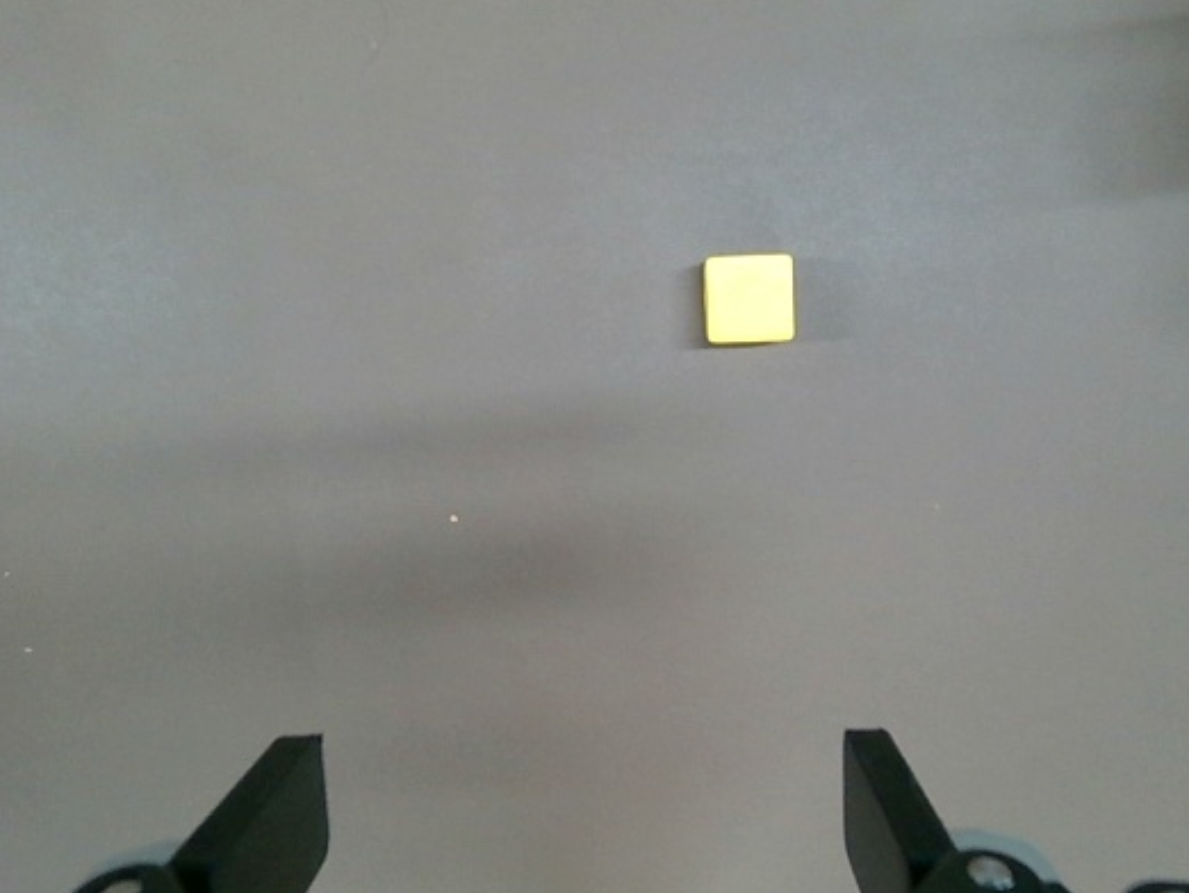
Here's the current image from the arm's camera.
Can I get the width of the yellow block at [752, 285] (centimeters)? 5.0 centimeters
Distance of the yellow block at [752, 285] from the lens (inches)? 19.8 inches
